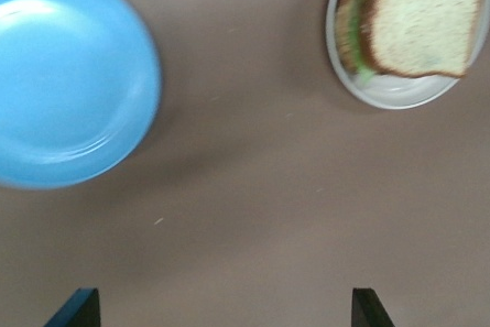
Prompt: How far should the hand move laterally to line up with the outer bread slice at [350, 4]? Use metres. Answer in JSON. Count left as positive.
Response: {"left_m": -0.107}

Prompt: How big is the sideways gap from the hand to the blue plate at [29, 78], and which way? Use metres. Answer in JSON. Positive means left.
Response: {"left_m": 0.193}

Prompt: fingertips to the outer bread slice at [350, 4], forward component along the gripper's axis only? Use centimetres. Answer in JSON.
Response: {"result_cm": 28.3}

